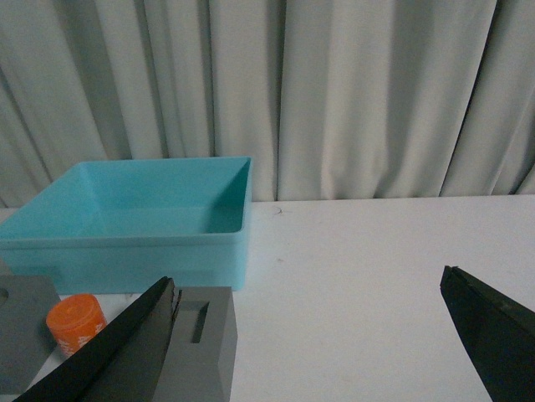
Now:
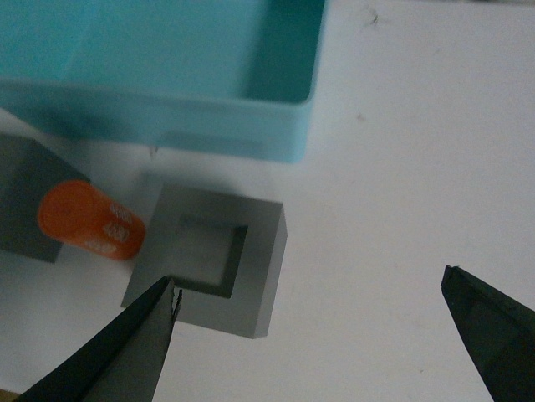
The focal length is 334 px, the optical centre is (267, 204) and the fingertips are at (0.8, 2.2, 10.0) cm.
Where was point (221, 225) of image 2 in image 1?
[189, 303]
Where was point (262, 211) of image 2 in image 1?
[217, 292]
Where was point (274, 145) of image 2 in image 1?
[222, 271]
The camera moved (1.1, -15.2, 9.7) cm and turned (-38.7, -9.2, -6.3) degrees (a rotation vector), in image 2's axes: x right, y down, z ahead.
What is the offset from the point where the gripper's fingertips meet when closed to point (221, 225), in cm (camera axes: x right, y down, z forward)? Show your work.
Match in image 1: (189, 303)
Lens distortion: small
Corrected for the turn = (189, 303) rotated by (38.7, 9.2, 6.3) degrees = (246, 62)
Disparity in y = 62 - 225 = -163 px
Pixels from centre = 62 - 204 = -142 px
Depth = (focal length * move down - pixels from centre * move ahead) / disparity = (334 * (-15.2) - (-142) * 9.7) / (-163) = (-5076.8 - (-1377.4)) / (-163) = -3699.4 / (-163) = 22.7 cm
Right of the camera = (x - centre x) * depth / focal length = (221 - 267) * 22.7 / 334 = -3.1 cm
Down from the camera = (y - centre y) * depth / focal length = (225 - 204) * 22.7 / 334 = 1.4 cm
From the fingertips = (right, down, depth) - fingertips = (-3.1, 1.4, 22.7) - (0.8, 2.2, 10.0) = (-3.9, -0.8, 12.7) cm
Between the fingers? no
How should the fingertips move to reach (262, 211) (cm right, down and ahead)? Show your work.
Match in image 1: (217, 292)
Lens distortion: small
Corrected for the turn = (217, 292) rotated by (38.7, 9.2, 6.3) degrees = (275, 53)
Disparity in y = 53 - 211 = -158 px
Pixels from centre = 53 - 204 = -151 px
Depth = (focal length * move down - pixels from centre * move ahead) / disparity = (334 * (-15.2) - (-151) * 9.7) / (-158) = (-5076.8 - (-1464.7)) / (-158) = -3612.1 / (-158) = 22.9 cm
Right of the camera = (x - centre x) * depth / focal length = (262 - 267) * 22.9 / 334 = -0.3 cm
Down from the camera = (y - centre y) * depth / focal length = (211 - 204) * 22.9 / 334 = 0.5 cm
From the fingertips = (right, down, depth) - fingertips = (-0.3, 0.5, 22.9) - (0.8, 2.2, 10.0) = (-1.1, -1.7, 12.9) cm
Between the fingers? no
